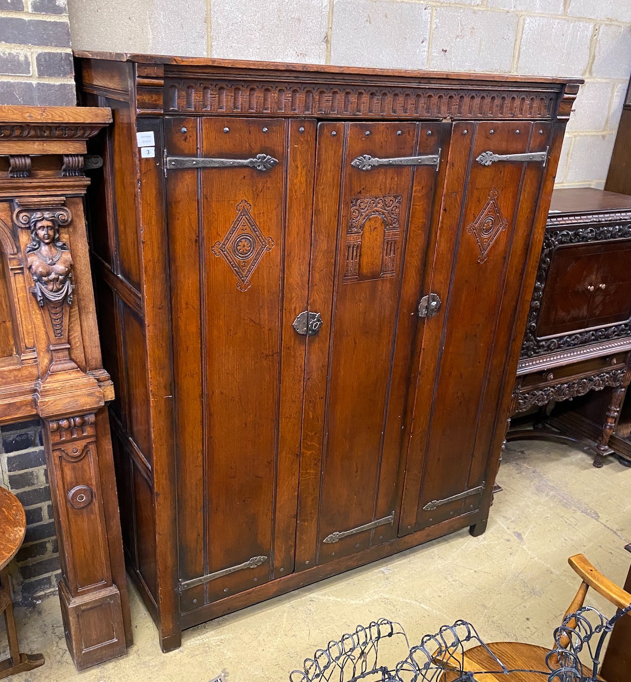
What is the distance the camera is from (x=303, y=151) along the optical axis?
5.54 feet

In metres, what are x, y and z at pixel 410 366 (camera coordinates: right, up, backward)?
(0.33, -0.09, -2.17)

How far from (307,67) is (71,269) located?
81cm

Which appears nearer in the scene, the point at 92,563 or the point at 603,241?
the point at 92,563

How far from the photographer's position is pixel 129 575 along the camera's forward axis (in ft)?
7.82

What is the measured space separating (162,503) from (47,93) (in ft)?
3.86

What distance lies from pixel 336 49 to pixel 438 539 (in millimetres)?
2016

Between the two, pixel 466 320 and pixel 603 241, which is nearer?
pixel 466 320

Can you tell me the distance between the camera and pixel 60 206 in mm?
1634

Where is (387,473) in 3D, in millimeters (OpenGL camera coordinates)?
(261, -481, -2299)

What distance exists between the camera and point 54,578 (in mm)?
2287

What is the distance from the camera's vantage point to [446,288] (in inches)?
82.7

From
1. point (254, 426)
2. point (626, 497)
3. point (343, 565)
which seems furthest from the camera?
point (626, 497)

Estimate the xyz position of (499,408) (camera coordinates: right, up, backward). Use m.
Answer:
(0.72, -0.26, -2.47)

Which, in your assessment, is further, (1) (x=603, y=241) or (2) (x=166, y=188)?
(1) (x=603, y=241)

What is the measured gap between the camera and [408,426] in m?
2.26

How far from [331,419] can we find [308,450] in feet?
0.42

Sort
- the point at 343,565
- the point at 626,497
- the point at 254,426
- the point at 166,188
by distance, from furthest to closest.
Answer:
the point at 626,497 > the point at 343,565 > the point at 254,426 > the point at 166,188

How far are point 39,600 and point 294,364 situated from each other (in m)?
1.30

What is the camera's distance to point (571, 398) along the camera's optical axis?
3.02 metres

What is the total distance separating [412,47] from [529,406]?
5.32 ft

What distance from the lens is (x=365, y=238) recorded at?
189cm

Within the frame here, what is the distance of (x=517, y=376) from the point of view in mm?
2689
